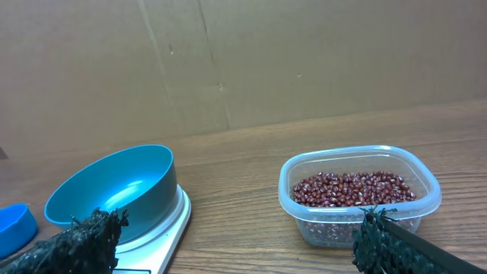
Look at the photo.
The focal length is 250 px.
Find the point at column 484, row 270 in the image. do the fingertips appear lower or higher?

higher

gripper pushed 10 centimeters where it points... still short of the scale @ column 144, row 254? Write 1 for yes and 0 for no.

1

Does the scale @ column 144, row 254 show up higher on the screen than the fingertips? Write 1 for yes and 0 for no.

0

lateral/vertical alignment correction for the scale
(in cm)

12.1 centimeters left and 18.9 centimeters down

